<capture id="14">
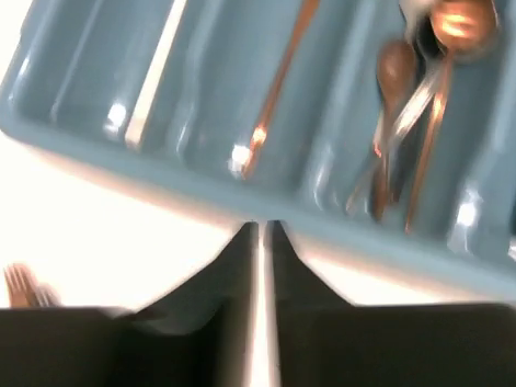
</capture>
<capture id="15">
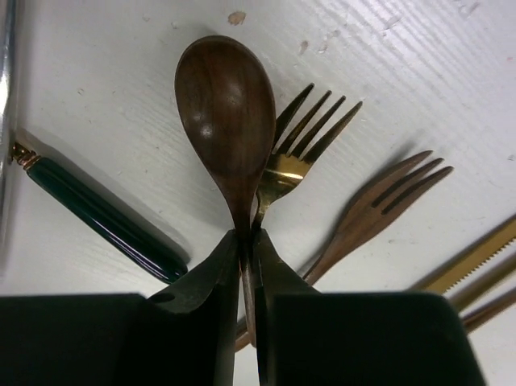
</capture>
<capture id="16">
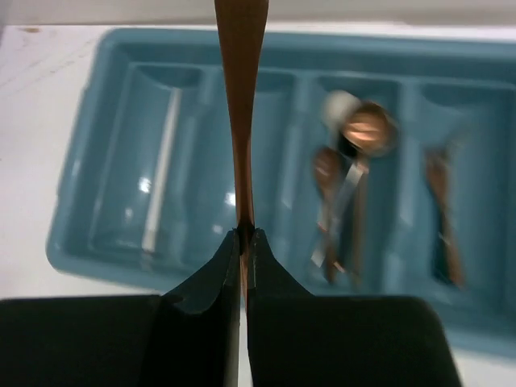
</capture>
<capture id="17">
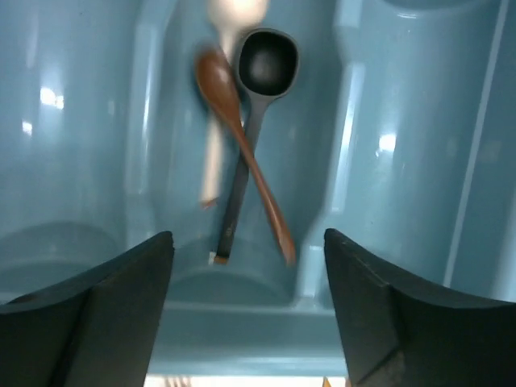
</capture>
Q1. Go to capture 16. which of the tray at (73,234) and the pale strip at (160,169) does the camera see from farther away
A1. The more distant is the pale strip.

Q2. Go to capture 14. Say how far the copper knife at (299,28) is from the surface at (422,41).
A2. That's roughly 0.113 m.

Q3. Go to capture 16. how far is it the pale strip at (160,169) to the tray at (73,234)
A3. Somewhere around 0.135 m.

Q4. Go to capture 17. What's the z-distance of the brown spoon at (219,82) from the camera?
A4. Roughly 0.222 m from the viewpoint.

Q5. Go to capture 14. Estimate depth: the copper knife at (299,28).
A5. The camera is 0.401 m from the copper knife at (299,28).

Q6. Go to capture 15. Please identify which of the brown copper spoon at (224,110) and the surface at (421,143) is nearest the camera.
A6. The brown copper spoon at (224,110).

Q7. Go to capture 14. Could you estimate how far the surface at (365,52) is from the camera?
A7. About 0.328 m.

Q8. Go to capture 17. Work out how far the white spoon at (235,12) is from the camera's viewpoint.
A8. The camera is 0.217 m from the white spoon at (235,12).

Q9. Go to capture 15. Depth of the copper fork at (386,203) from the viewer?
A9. Approximately 0.142 m.

